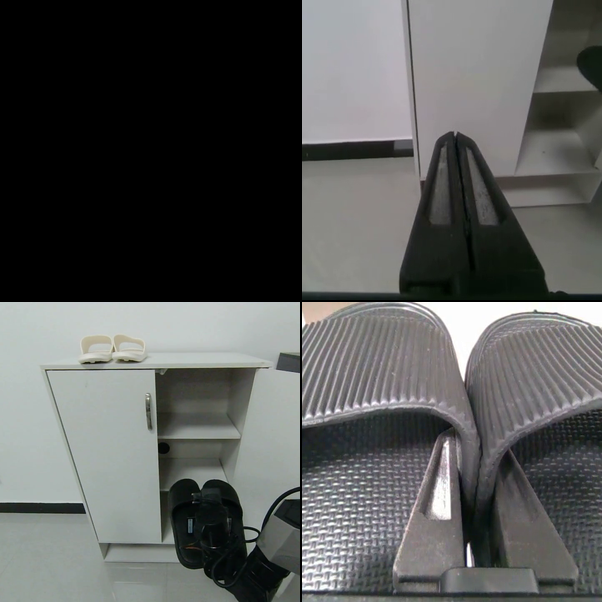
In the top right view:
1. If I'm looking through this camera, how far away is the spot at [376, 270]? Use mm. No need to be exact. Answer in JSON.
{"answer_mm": 529}
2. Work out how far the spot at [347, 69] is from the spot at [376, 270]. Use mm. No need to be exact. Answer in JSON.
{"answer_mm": 447}
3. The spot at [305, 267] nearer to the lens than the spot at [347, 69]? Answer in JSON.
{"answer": true}
